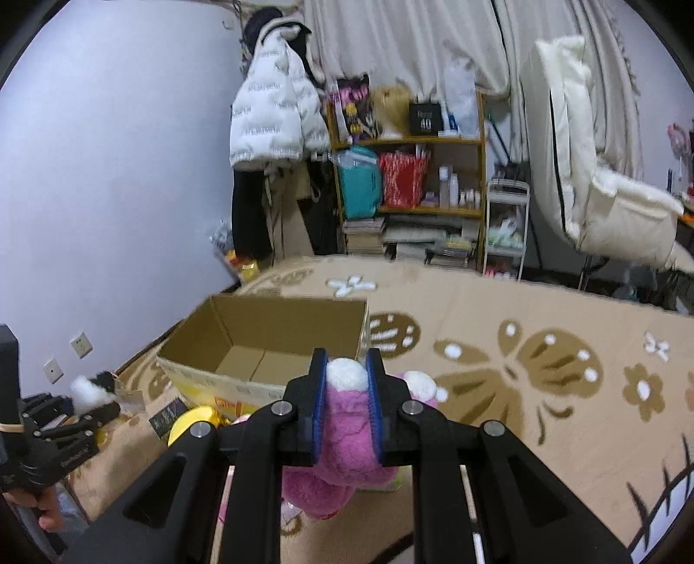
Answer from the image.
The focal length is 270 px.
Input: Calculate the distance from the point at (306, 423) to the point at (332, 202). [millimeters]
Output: roughly 1373 mm
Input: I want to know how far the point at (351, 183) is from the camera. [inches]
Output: It's 44.5 in away.
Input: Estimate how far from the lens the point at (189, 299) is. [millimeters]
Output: That's 1220 mm.
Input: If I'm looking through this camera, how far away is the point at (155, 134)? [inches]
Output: The camera is 33.1 in from the point at (155, 134).
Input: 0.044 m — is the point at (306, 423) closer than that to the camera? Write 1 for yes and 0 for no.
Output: 0
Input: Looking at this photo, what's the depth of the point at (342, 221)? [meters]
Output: The camera is 1.290 m from the point at (342, 221).
